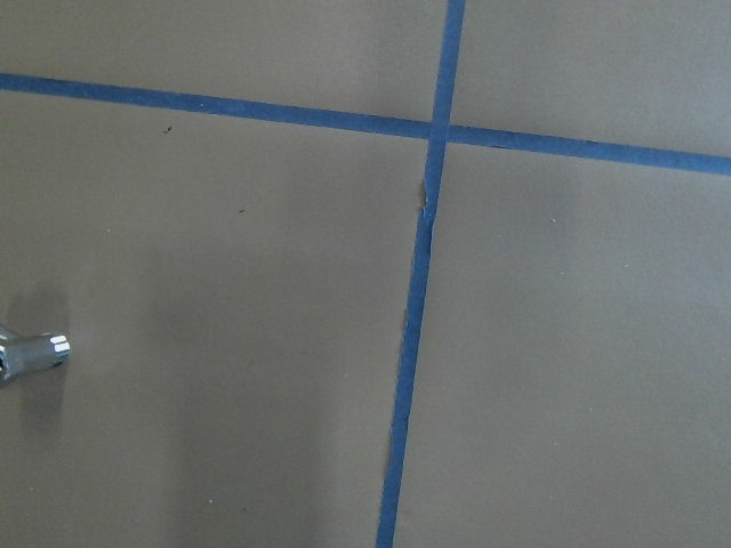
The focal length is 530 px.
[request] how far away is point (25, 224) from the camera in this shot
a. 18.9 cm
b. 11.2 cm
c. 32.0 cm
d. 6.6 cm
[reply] c.
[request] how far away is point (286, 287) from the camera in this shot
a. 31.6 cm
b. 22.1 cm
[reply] a.
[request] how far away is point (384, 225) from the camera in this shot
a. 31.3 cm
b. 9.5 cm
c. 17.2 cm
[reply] a.
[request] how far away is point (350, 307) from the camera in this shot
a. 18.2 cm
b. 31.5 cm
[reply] b.
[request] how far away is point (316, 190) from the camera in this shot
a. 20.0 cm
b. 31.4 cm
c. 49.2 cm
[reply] b.
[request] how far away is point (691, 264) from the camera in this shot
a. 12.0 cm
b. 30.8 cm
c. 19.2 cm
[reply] b.
